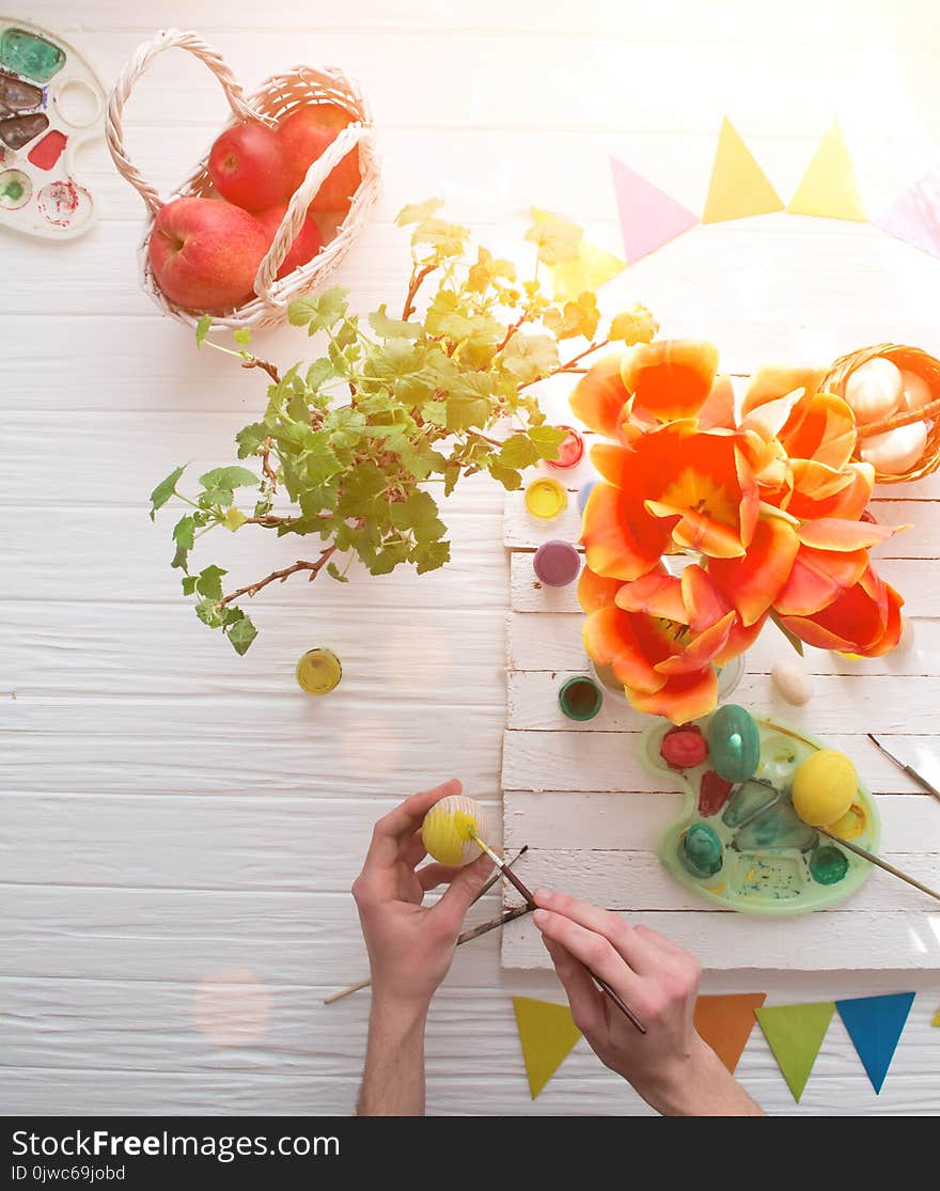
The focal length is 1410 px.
<question>The painted egg at (734, 743) is how far from the camera? A rough figure will do.</question>
<answer>39 in</answer>
<question>Less than 80 in between the lens and the red apple at (206, 252)? Reply YES or NO.</question>
<answer>YES</answer>
<question>Which is closer: the paint palette at (756, 830), point (386, 362)?</question>
<answer>Point (386, 362)</answer>
<question>Compute the depth of the wicker basket at (301, 198) in camera coordinates. A rough figure will do.</question>
<answer>37 in</answer>
<question>Kindly provide the distance between the red apple at (206, 252) and the wicker basket at (301, 198). A rough figure will do.</question>
<answer>4 in</answer>
<question>The paint palette at (756, 830) and the painted egg at (734, 743): distance? A rough figure will do.</question>
<answer>3 in</answer>
<question>What distance separates point (499, 8) from the camera? A rough figure will do.</question>
<answer>43 in</answer>
